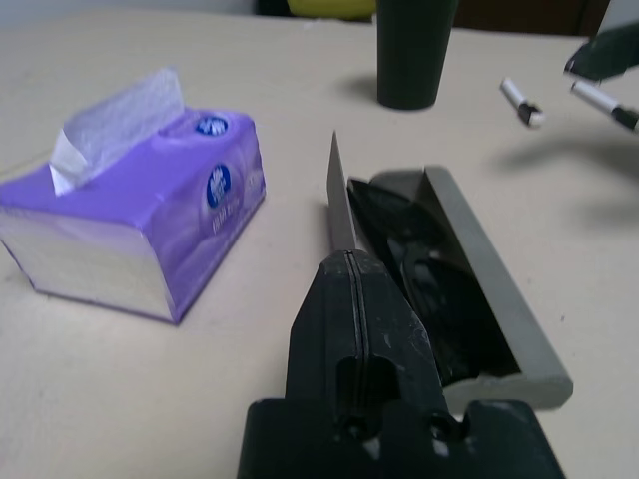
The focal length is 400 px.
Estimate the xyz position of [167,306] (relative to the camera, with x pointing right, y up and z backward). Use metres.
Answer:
(-0.076, -0.034, -0.191)

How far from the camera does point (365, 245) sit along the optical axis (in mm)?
227

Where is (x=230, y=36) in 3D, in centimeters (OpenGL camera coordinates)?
(-15.9, 34.9, -67.8)

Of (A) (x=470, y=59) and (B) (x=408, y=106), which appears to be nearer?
(B) (x=408, y=106)

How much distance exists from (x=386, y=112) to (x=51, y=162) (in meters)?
0.305

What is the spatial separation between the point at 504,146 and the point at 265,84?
0.288 m

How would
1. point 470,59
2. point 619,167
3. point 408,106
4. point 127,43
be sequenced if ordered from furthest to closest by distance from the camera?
1. point 127,43
2. point 470,59
3. point 408,106
4. point 619,167

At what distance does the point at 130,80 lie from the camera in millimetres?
510

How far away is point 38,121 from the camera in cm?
41.5

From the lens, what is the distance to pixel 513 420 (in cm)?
6.1

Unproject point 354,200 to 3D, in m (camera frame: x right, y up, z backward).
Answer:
(0.020, 0.023, -0.239)

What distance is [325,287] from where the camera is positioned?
0.097 m

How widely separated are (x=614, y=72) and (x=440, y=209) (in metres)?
0.128

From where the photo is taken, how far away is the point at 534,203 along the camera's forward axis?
0.268 metres

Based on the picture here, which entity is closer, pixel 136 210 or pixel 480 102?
pixel 136 210

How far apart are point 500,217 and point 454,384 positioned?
14.8 cm

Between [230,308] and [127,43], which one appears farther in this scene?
[127,43]

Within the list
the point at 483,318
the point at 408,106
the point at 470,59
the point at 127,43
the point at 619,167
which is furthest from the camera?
the point at 127,43

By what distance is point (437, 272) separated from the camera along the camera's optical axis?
0.190 metres

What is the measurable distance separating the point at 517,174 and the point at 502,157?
2.7 cm

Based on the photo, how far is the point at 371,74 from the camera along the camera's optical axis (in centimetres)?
49.0

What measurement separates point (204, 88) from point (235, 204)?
0.301m

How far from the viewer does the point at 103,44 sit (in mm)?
672
